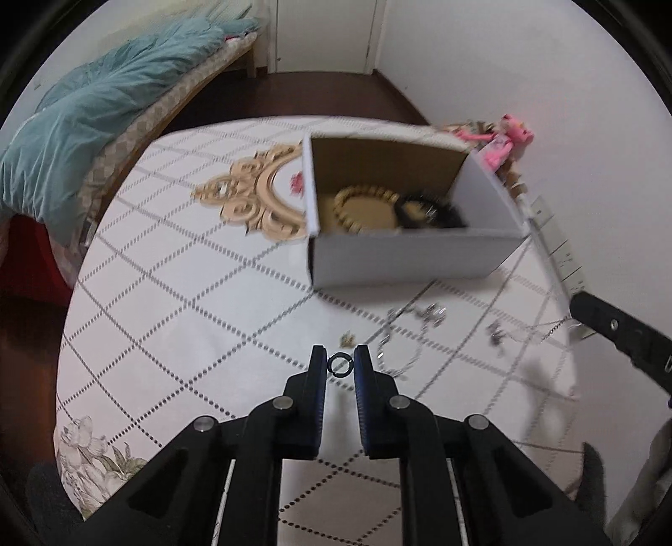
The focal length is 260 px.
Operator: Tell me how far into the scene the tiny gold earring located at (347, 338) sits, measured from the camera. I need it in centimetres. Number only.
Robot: 19.1
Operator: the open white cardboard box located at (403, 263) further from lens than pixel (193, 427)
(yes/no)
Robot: yes
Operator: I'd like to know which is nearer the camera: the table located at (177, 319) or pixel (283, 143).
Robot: table located at (177, 319)
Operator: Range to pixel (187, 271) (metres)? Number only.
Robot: 0.203
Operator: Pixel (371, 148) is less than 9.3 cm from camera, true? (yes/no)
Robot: no
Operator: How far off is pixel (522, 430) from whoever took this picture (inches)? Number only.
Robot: 6.4
